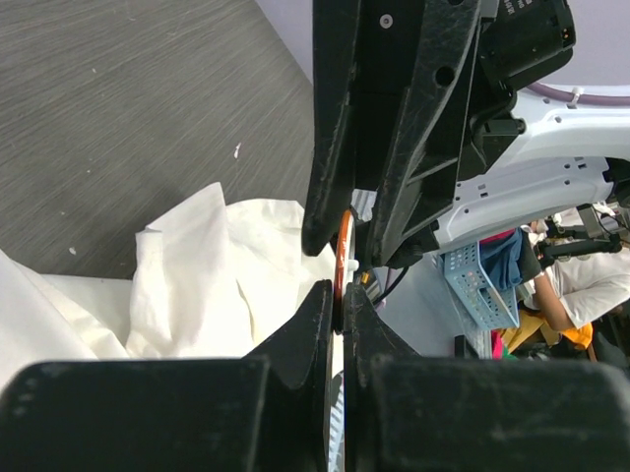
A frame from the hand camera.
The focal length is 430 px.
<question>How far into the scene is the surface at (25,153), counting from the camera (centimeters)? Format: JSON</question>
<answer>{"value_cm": 31.7}</answer>
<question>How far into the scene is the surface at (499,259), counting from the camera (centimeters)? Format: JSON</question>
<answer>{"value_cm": 98.4}</answer>
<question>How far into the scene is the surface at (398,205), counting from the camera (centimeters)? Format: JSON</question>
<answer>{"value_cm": 15.6}</answer>
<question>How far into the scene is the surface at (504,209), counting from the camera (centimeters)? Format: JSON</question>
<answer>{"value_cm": 46.6}</answer>
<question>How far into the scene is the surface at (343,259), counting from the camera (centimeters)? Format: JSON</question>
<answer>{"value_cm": 14.3}</answer>
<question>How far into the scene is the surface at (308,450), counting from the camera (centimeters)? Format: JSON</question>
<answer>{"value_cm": 6.0}</answer>
